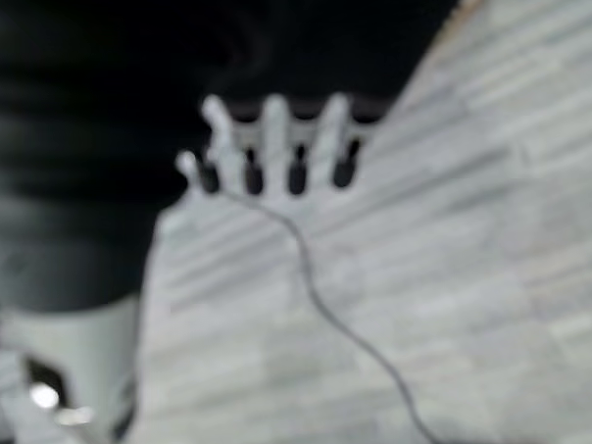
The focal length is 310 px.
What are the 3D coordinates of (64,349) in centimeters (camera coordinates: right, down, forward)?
(-7.4, 4.0, 9.3)

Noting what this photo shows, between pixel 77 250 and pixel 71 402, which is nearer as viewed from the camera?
pixel 77 250

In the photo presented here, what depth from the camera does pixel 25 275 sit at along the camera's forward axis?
76 millimetres

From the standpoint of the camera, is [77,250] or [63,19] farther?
[77,250]

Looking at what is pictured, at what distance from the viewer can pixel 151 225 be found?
0.085 metres

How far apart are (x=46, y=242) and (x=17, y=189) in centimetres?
1.4

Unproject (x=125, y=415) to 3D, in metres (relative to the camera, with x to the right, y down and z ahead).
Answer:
(-0.073, 0.083, 0.125)

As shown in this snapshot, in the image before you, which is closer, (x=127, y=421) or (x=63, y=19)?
(x=63, y=19)

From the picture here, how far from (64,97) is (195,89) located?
0.083ft

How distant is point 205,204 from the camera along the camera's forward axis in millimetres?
757

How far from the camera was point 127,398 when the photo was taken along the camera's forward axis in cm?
12.0

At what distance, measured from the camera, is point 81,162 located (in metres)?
0.067

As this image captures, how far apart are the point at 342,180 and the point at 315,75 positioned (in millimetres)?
60

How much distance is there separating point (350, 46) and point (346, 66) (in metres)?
0.013

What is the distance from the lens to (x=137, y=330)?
10.7 centimetres

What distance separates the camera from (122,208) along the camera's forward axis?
77 millimetres

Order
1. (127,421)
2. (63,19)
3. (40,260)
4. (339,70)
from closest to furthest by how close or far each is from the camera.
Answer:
1. (63,19)
2. (40,260)
3. (339,70)
4. (127,421)

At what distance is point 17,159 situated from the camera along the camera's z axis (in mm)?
63

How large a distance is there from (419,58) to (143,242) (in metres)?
0.115

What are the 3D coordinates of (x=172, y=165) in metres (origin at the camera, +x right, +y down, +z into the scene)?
(-0.032, -0.015, 0.079)

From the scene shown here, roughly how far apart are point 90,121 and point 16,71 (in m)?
0.014

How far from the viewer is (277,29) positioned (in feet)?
0.338

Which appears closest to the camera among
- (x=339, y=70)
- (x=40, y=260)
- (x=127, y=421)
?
(x=40, y=260)
